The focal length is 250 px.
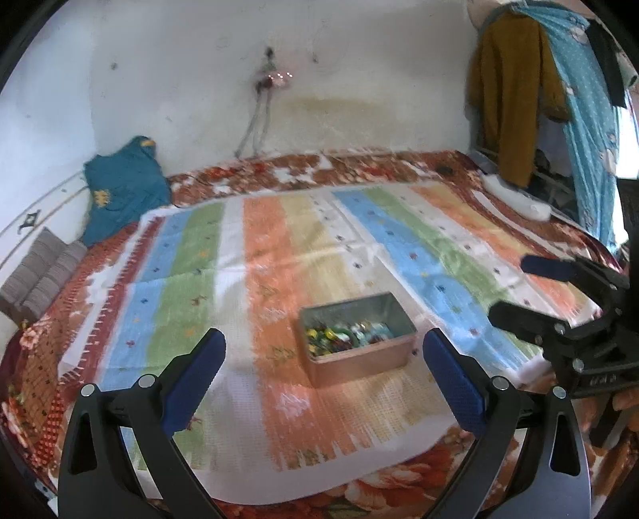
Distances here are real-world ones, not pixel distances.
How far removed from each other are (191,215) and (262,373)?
62.2 cm

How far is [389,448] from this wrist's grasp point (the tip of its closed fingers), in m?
0.19

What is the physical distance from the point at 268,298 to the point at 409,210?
0.55 m

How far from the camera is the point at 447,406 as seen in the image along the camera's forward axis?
0.787ft

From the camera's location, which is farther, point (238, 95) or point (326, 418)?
point (238, 95)

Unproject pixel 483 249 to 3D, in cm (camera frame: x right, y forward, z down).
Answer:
(43.8, 57.5, -3.8)

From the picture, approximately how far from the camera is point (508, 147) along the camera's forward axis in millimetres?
845

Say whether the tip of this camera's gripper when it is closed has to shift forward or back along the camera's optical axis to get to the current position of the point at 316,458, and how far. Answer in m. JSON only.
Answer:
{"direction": "forward", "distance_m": 0.070}

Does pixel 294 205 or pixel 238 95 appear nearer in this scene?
pixel 294 205

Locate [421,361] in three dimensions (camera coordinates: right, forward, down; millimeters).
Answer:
(141, 314, 142)

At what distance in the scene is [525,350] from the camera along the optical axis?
30.3 cm

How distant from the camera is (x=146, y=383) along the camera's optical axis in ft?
0.20

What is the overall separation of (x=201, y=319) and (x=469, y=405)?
0.41 meters

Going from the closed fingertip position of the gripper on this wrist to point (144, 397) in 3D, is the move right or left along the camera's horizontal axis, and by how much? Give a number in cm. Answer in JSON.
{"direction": "left", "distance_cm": 5.7}

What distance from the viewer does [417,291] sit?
447 millimetres

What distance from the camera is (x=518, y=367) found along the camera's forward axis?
28.1cm

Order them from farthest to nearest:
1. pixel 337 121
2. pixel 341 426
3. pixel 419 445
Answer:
pixel 337 121 → pixel 341 426 → pixel 419 445

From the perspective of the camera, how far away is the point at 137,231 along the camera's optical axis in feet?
2.14

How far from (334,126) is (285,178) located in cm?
39.3

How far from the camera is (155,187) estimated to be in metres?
0.79

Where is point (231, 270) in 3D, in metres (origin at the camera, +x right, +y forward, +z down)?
(-0.196, 0.493, 0.014)

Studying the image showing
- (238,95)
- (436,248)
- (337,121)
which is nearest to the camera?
(436,248)

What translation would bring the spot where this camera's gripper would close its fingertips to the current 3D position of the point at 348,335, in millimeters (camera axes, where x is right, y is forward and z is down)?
(37, 227, 73)

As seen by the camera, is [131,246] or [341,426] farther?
[131,246]

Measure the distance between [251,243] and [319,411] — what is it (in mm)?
428

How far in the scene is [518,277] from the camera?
0.47m

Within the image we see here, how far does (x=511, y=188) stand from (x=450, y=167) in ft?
1.12
